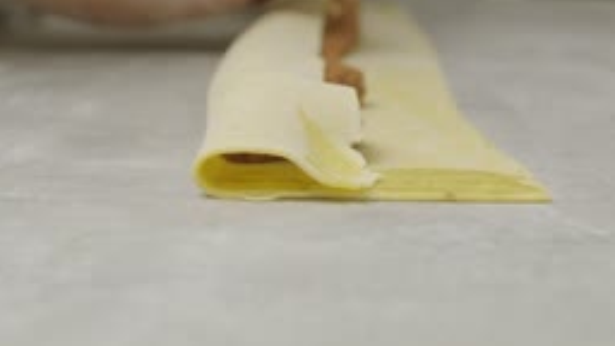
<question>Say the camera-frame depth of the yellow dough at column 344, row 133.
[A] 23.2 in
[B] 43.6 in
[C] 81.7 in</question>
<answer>A</answer>
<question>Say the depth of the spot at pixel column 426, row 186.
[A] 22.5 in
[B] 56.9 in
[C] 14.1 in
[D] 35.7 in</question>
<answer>A</answer>
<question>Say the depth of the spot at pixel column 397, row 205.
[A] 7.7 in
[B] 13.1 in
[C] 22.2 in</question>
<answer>C</answer>
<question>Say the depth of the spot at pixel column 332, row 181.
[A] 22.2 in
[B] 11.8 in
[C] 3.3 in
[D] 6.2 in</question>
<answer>A</answer>
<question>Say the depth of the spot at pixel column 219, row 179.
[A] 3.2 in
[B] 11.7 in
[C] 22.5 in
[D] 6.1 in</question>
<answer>C</answer>
